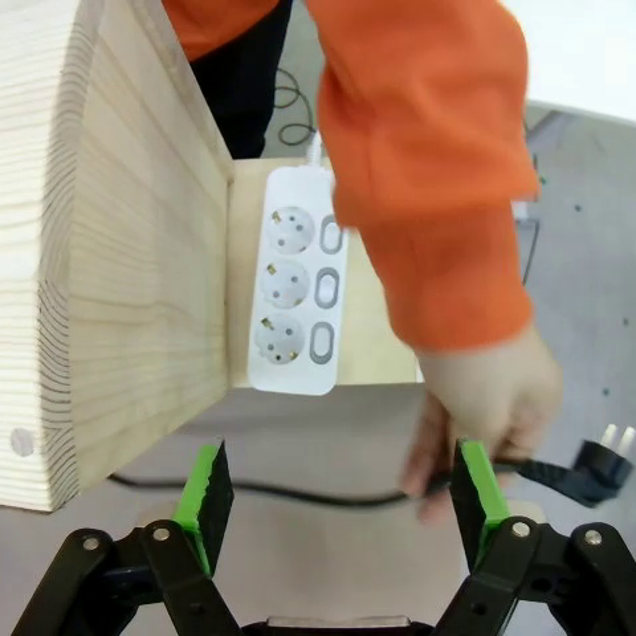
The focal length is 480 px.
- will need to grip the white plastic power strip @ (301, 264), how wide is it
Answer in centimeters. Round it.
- 7cm
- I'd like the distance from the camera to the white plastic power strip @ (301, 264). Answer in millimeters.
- 366mm
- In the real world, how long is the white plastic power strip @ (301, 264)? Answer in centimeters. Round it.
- 18cm
